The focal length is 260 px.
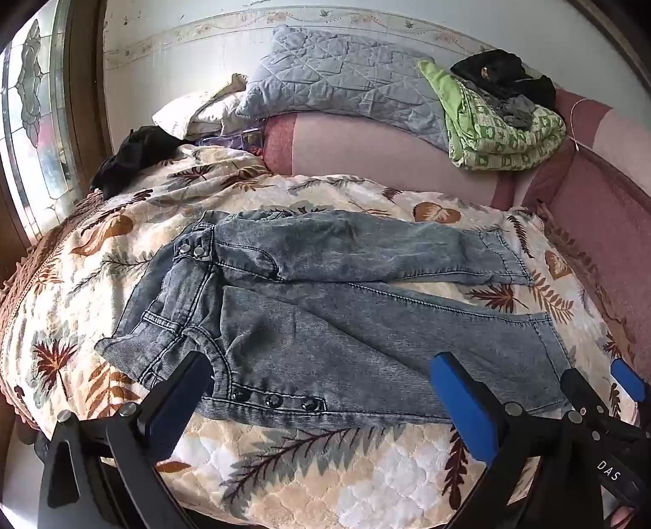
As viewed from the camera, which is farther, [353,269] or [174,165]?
[174,165]

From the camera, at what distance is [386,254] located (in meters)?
0.39

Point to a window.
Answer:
(34, 126)

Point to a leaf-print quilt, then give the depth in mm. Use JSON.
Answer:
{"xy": [319, 467], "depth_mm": 179}

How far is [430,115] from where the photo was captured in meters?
0.58

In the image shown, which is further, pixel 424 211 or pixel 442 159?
pixel 442 159

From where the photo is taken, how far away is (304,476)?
0.566 ft

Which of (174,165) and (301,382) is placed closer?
(301,382)

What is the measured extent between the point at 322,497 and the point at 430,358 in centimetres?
18.6

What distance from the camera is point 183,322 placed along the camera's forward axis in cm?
25.8

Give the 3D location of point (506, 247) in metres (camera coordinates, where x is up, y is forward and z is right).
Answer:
(0.043, 0.473, 0.398)

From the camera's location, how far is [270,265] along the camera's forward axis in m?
0.33

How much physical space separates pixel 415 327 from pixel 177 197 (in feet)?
1.73

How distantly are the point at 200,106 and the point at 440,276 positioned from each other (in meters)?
0.78

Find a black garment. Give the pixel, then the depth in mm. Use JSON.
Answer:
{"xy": [136, 156], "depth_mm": 578}

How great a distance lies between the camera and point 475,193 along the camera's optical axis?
68.6 cm

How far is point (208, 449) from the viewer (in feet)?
0.58

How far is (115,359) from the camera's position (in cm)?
19.2

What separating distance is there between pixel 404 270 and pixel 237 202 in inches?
14.68

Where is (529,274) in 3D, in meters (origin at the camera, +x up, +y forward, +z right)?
(-0.013, 0.394, 0.398)
